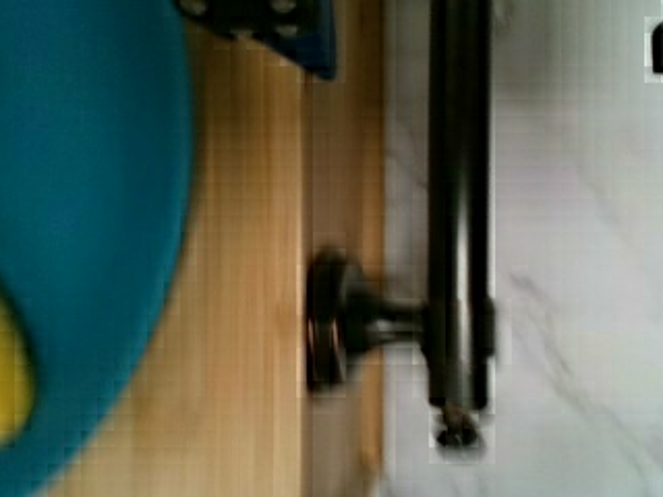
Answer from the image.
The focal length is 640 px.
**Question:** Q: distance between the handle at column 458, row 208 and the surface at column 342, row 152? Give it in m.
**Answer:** 0.059 meters.

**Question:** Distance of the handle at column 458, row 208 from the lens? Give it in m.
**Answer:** 0.208 meters.

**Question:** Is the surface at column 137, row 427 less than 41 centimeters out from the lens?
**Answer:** Yes.

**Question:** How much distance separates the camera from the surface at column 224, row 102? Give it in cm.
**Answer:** 18.6 centimeters.

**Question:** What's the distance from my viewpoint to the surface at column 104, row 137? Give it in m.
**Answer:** 0.188 meters.

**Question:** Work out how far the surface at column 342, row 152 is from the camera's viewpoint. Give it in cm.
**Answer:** 24.7 centimeters.

